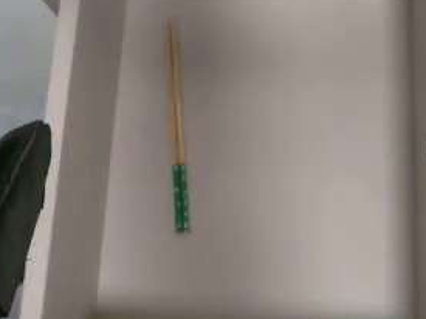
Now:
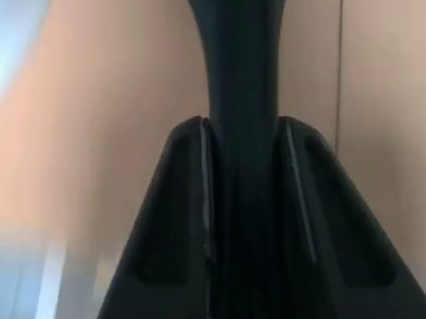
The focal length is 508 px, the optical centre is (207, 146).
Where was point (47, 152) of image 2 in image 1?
out of view
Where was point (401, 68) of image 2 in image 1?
out of view
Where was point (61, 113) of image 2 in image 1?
out of view
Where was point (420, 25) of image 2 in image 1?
out of view
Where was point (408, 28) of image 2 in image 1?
out of view
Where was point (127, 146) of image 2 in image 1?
out of view
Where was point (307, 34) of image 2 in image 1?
out of view
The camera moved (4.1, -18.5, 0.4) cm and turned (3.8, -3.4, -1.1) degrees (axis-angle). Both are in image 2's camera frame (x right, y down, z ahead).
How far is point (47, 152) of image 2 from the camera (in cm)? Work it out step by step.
Same point in image 1: out of view, so can't triangulate
Depth ≈ 16.5 cm
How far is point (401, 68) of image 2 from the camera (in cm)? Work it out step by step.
Same point in image 1: out of view, so can't triangulate
Depth ≈ 15.6 cm
